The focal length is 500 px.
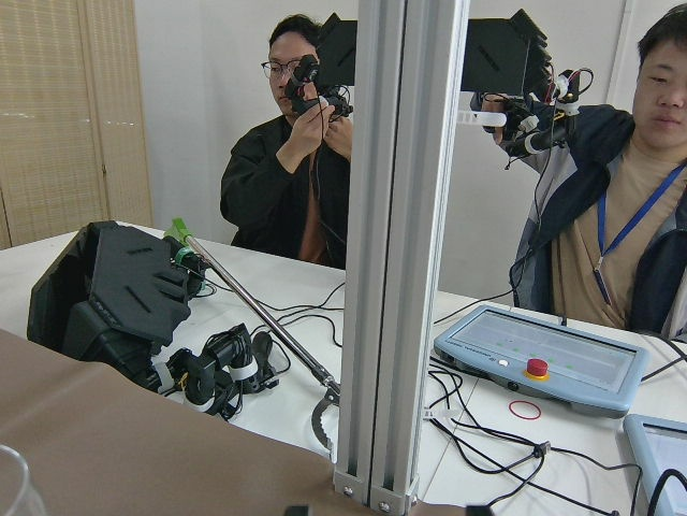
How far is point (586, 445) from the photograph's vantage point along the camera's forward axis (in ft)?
2.12

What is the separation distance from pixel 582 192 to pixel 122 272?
97.9cm

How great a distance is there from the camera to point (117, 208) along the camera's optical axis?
2.24 meters

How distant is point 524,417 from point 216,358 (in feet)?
1.42

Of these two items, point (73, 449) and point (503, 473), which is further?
point (503, 473)

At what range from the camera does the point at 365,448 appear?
15.61 inches

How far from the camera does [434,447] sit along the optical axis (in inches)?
25.03

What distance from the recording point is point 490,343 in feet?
2.75

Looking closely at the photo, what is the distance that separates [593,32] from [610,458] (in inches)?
71.04

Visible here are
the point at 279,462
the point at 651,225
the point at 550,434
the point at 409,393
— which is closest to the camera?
the point at 409,393

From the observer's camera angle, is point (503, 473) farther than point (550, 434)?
No

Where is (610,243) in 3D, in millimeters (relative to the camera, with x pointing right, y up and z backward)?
(604, 30, -1130)

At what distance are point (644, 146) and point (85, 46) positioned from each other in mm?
1970

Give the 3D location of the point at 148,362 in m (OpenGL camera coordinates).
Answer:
(-0.279, -0.151, -0.707)

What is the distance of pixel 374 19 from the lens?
0.30 metres

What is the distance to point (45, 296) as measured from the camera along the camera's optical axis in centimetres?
69.4

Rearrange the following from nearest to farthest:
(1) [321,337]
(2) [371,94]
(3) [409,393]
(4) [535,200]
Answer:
(2) [371,94], (3) [409,393], (1) [321,337], (4) [535,200]

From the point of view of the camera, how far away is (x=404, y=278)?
344mm

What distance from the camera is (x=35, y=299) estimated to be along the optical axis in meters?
0.68

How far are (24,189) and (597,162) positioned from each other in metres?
1.90

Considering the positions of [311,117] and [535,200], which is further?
[535,200]

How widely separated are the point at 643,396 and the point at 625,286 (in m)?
0.46

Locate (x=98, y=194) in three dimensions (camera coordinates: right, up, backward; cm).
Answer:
(-105.8, 26.8, -212.8)
